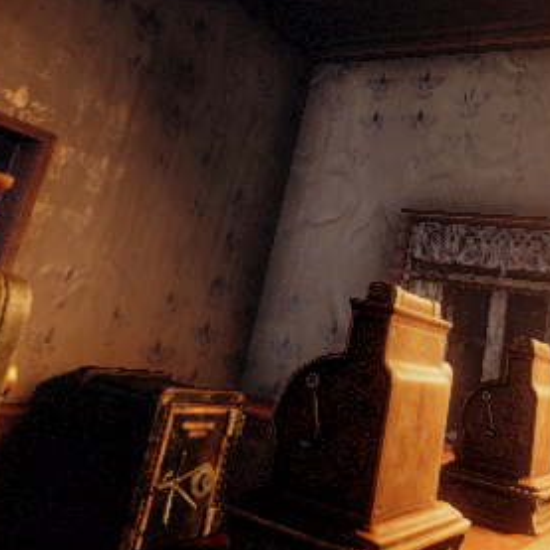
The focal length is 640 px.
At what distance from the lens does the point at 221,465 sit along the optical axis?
3.87 m

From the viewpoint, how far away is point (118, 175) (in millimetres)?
4062

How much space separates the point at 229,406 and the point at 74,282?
3.71 ft

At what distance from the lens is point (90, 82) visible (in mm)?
3808

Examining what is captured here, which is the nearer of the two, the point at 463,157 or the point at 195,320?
the point at 463,157

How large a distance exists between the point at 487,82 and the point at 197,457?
3.11 metres

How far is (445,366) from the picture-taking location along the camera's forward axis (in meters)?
1.65

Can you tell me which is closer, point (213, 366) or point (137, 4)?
point (137, 4)

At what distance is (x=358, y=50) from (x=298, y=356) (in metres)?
2.49

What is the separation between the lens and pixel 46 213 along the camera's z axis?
3.75 m

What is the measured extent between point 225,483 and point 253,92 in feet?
8.91

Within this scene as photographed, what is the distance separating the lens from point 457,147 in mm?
4441

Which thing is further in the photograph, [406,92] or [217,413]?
[406,92]

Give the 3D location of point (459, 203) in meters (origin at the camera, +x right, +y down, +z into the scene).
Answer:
(1.31, -0.50, 4.36)

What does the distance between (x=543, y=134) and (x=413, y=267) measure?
4.28ft

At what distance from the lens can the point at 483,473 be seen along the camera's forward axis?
2.27 m

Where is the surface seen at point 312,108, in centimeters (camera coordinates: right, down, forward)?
(32, -144, 534)

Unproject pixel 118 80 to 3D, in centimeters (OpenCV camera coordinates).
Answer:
(-94, -120, 394)

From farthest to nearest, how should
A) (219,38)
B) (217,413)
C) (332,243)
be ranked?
(332,243)
(219,38)
(217,413)

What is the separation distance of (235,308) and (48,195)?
1.76 metres

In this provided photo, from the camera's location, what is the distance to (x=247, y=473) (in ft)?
13.4

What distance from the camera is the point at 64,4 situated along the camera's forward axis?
360 cm

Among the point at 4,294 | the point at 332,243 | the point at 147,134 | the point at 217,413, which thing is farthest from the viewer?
the point at 332,243
